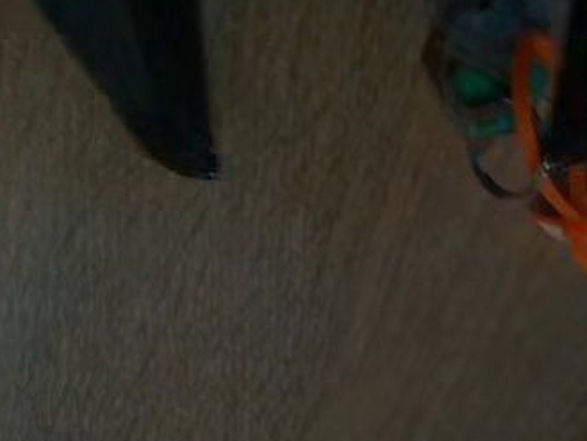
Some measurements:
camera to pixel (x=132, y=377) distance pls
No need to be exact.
14 cm.
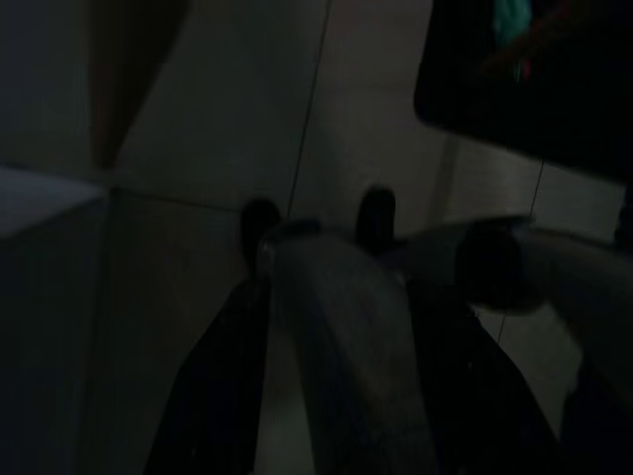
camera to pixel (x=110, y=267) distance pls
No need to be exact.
55 cm.
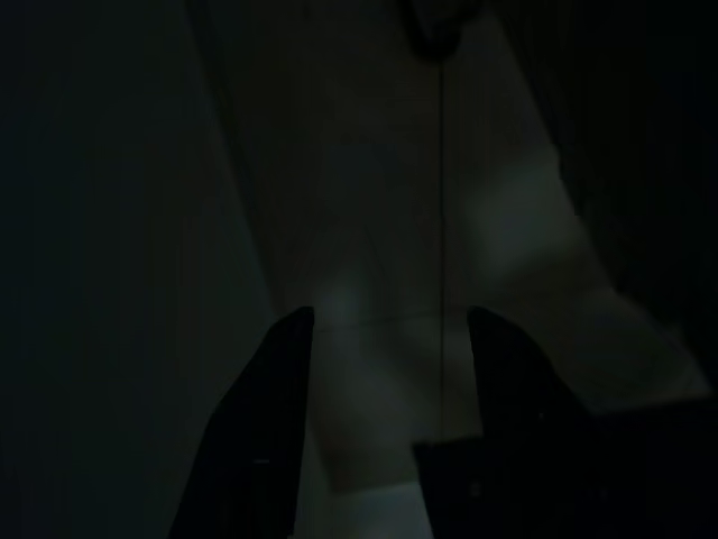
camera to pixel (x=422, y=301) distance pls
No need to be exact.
70 cm.
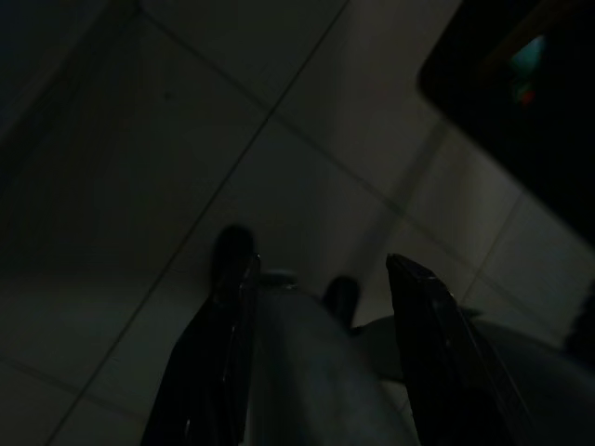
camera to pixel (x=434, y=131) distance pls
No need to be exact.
76 cm.
